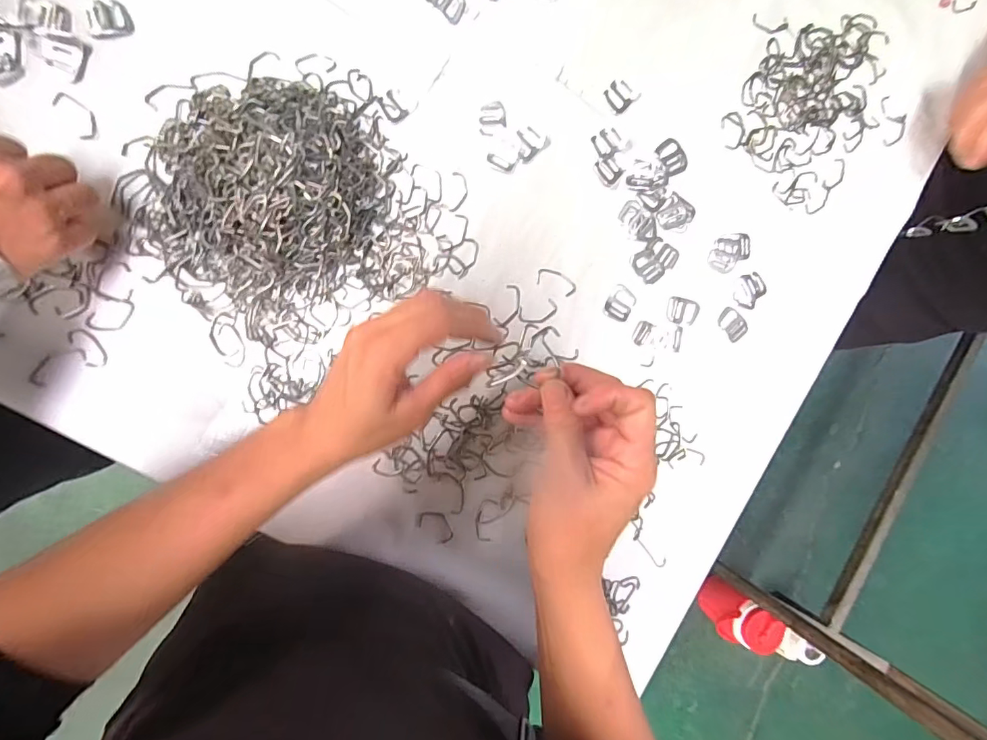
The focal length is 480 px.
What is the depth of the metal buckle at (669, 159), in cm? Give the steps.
Edges: (663, 141), (681, 173)
Real size ≈ 3.4 cm
Size in the image = sqrt((681 - 663)^2 + (173 - 141)^2) = 37 px
Depth = focal length * real size / size in the image = 480 * 3.4 / 37 = 44.1 cm
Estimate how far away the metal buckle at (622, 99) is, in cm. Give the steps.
Edges: (609, 107), (630, 86)
Real size ≈ 2.8 cm
Size in the image = sqrt((630 - 609)^2 + (107 - 86)^2) = 30 px
Depth = focal length * real size / size in the image = 480 * 2.8 / 30 = 44.8 cm
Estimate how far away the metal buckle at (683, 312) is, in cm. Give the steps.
Edges: (666, 310), (700, 310)
Real size ≈ 3.2 cm
Size in the image = 700 - 666 = 34 px
Depth = focal length * real size / size in the image = 480 * 3.2 / 34 = 45.2 cm
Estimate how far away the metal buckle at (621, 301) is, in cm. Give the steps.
Edges: (627, 287), (611, 318)
Real size ≈ 3.3 cm
Size in the image = sqrt((627 - 611)^2 + (318 - 287)^2) = 35 px
Depth = focal length * real size / size in the image = 480 * 3.3 / 35 = 45.3 cm
